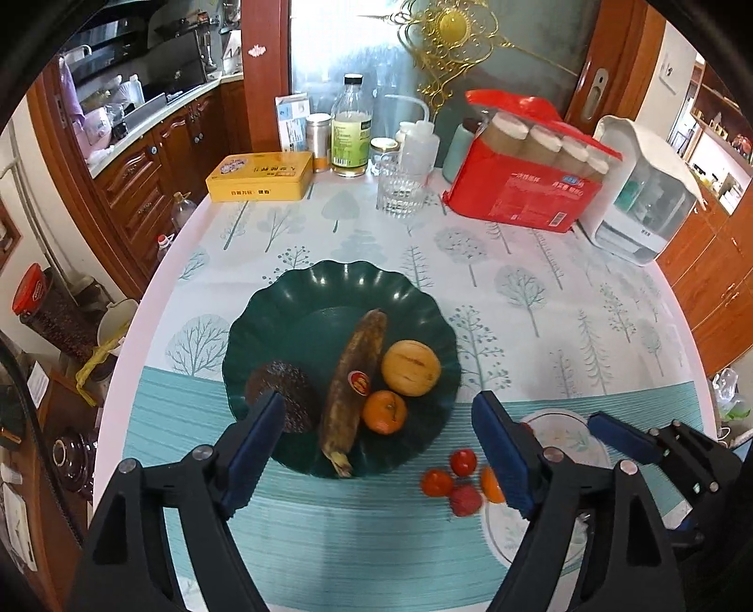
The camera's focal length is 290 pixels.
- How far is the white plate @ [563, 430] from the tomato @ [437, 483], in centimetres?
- 18.0 cm
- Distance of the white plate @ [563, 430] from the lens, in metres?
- 0.277 m
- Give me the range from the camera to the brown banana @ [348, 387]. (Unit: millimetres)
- 248 mm
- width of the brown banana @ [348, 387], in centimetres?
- 3.5 cm
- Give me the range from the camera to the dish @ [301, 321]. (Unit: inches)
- 12.5 in
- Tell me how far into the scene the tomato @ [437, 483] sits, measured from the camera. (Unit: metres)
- 0.224 m
